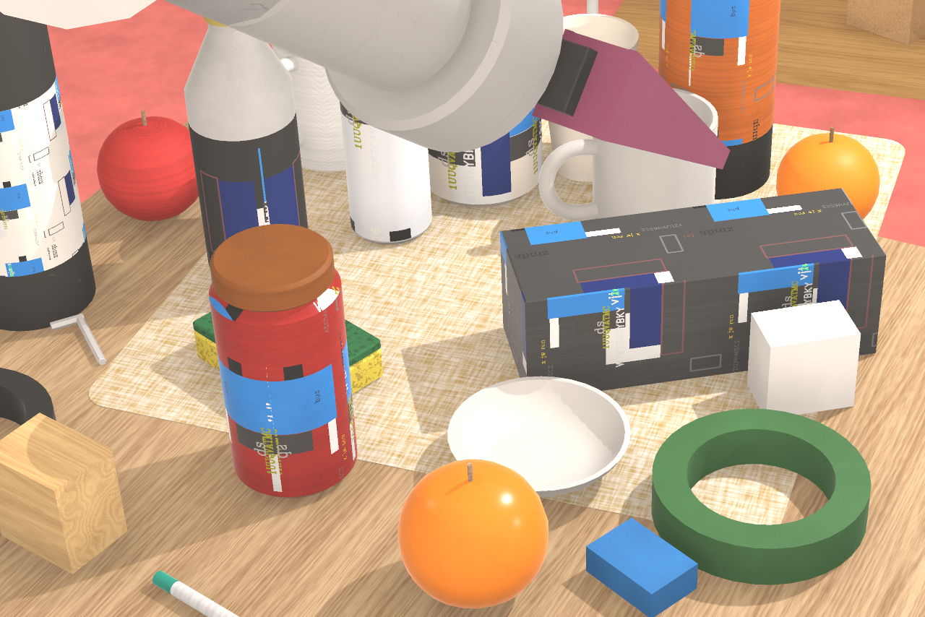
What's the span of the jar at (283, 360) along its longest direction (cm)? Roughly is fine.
15 centimeters
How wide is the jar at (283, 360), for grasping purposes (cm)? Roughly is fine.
7 centimeters
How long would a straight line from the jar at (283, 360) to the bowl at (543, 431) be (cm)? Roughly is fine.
17 centimeters
